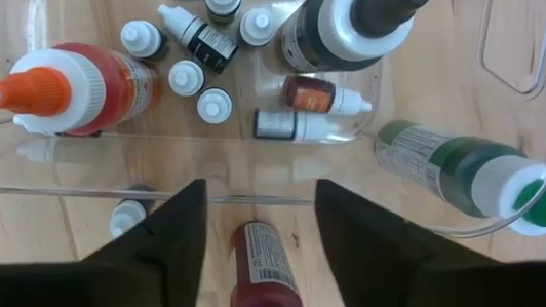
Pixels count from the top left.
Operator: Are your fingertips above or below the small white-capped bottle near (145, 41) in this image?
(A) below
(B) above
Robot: (A) below
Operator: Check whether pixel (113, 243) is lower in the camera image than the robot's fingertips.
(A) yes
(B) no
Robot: (A) yes
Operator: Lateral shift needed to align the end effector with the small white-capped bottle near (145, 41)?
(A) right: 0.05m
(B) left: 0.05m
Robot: (B) left: 0.05m
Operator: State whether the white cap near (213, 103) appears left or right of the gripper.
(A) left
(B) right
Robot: (A) left
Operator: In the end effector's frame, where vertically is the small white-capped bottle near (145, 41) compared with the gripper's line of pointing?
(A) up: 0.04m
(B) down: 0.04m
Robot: (A) up: 0.04m
